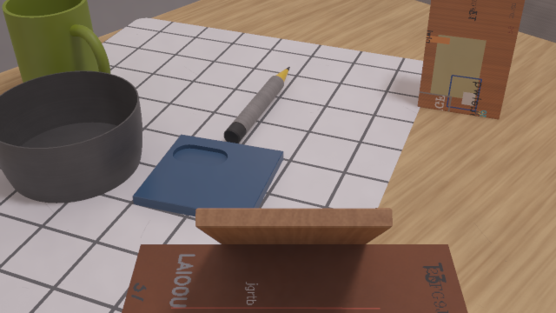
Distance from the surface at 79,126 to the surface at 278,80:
0.184 meters
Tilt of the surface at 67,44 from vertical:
0°
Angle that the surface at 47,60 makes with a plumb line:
0°
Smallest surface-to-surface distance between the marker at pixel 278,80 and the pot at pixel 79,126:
0.066 meters
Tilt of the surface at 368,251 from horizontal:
0°
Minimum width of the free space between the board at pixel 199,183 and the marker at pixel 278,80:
0.007 meters
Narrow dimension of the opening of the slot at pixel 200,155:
0.024 meters
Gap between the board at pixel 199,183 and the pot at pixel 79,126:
0.016 meters
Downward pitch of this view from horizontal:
35°
